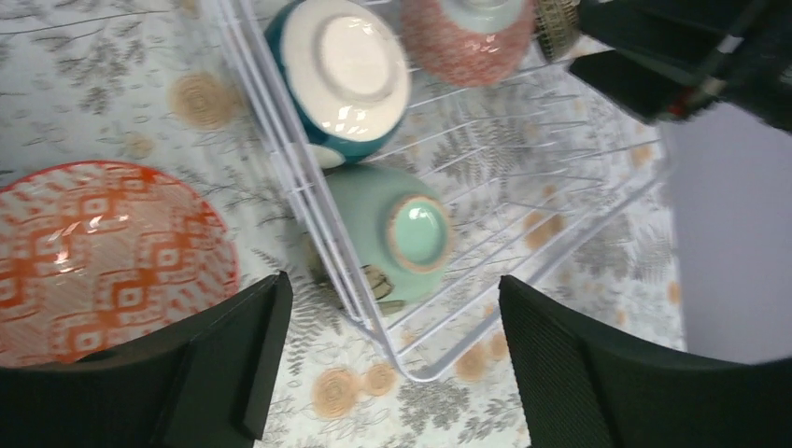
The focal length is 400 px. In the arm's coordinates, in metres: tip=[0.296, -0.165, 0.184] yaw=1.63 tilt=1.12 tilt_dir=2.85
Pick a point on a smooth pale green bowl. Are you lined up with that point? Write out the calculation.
Smooth pale green bowl: pixel (394, 215)
Where the gripper would land if it went straight down: (258, 279)
Gap right in the picture ≈ 0.058 m
Gap up in the picture ≈ 0.042 m
Picture right, in the arm's axes = (cos(yaw), sin(yaw)) = (cos(1.63), sin(1.63)) = (-0.059, 0.998)
Picture up, in the arm's axes = (-sin(yaw), cos(yaw)) = (-0.998, -0.059)
Move = gap right × picture right + gap up × picture up = 0.058 × (-0.059, 0.998) + 0.042 × (-0.998, -0.059) = (-0.045, 0.055) m
New position = tip + move = (0.296, -0.165) + (-0.045, 0.055) = (0.251, -0.110) m
Length of the move = √((-0.045)² + 0.055²) = 0.071 m
Lined up (within 0.02 m)? 0.071 ≥ 0.02, so no
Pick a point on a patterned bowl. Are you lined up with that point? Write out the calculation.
Patterned bowl: pixel (120, 254)
Where the gripper would land if it went straight down: (258, 279)
Gap right in the picture ≈ -0.084 m
Gap up in the picture ≈ 0.015 m
Picture right, in the arm's axes = (cos(yaw), sin(yaw)) = (cos(1.63), sin(1.63)) = (-0.059, 0.998)
Picture up, in the arm's axes = (-sin(yaw), cos(yaw)) = (-0.998, -0.059)
Move = gap right × picture right + gap up × picture up = -0.084 × (-0.059, 0.998) + 0.015 × (-0.998, -0.059) = (-0.010, -0.085) m
New position = tip + move = (0.296, -0.165) + (-0.010, -0.085) = (0.286, -0.250) m
Length of the move = √((-0.010)² + (-0.085)²) = 0.086 m
Lined up (within 0.02 m)? 0.086 ≥ 0.02, so no
